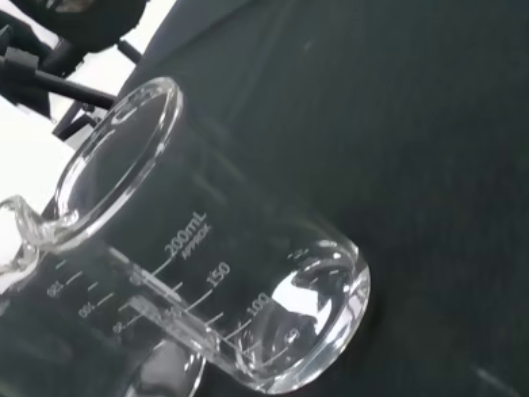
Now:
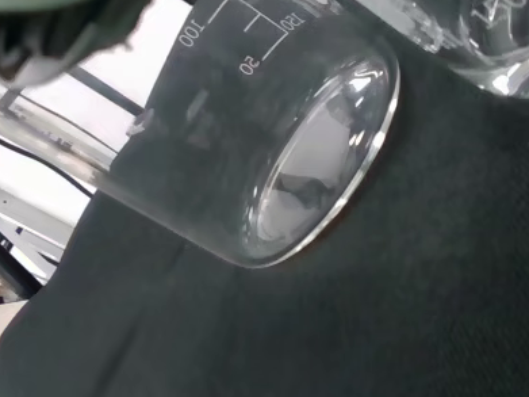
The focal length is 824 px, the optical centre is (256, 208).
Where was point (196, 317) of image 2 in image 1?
out of view
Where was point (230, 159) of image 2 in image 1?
[105, 387]
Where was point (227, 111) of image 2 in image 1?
[105, 358]
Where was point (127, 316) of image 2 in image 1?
out of view
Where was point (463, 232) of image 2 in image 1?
out of view
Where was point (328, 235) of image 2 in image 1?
out of view
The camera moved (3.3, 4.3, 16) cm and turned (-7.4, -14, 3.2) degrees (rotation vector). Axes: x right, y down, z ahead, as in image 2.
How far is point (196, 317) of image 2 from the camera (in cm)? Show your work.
In image 1: out of view, so can't triangulate
Estimated depth ≈ 21.4 cm
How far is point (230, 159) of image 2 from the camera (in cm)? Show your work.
In image 1: (105, 387)
Lens distortion: small
Without the rotation = (105, 387) rotated by (7.4, 14, -3.2) degrees = (316, 278)
Parallax in y = 278 - 159 = 119 px
Pixels from centre = 278 - 208 = 70 px
Depth = (focal length * move down - pixels from centre * move ahead) / parallax = (824 * 4.3 - 70 * 16) / 119 = (3543.2 - 1120) / 119 = 2423.2 / 119 = 20.4 cm
